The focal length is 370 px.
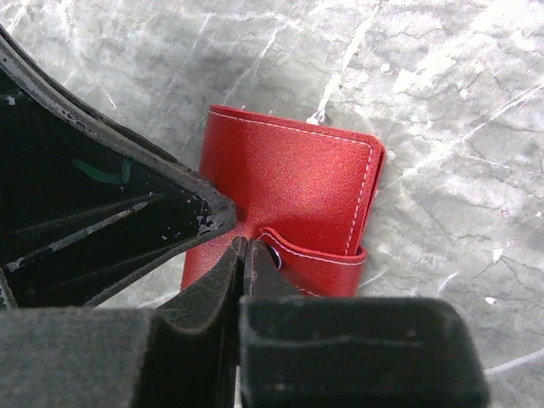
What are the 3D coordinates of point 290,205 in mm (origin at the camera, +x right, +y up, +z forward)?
(7, 0, 143)

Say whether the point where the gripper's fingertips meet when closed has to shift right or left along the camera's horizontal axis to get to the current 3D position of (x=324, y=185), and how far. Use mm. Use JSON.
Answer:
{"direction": "right", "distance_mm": 28}

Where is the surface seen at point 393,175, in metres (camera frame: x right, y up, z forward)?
(0.047, 0.011, 0.143)

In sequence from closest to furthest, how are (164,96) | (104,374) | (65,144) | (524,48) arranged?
(104,374), (65,144), (524,48), (164,96)

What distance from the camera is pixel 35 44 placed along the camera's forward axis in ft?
0.680

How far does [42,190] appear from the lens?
10.0 centimetres

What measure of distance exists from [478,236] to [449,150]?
3.3cm

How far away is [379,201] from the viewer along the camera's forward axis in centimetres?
14.7

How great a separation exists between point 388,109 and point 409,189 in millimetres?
31

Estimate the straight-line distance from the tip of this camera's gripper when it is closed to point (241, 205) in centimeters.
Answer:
1.8

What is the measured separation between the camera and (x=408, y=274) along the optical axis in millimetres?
147

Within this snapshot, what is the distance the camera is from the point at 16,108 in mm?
86

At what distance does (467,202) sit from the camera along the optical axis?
0.135m

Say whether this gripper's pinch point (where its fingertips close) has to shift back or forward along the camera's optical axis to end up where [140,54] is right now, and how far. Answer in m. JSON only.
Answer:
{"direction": "forward", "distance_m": 0.031}

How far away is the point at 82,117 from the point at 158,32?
0.100 meters

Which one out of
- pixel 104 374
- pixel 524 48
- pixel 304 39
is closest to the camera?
pixel 104 374

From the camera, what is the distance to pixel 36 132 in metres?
0.092

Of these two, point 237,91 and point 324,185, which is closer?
point 324,185

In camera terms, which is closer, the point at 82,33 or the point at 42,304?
the point at 42,304

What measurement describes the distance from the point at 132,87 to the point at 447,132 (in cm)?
14.8

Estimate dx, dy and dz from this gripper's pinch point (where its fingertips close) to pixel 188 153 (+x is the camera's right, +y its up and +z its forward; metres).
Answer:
(-0.032, 0.042, 0.029)

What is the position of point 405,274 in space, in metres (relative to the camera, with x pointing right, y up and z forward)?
(0.053, -0.028, 0.147)

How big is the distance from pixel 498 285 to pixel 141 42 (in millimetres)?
188

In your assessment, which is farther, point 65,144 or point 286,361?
point 65,144

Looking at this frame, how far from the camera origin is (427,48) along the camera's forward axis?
13.2 cm

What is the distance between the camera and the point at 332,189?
136 mm

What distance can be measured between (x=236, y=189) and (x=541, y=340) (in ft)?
0.408
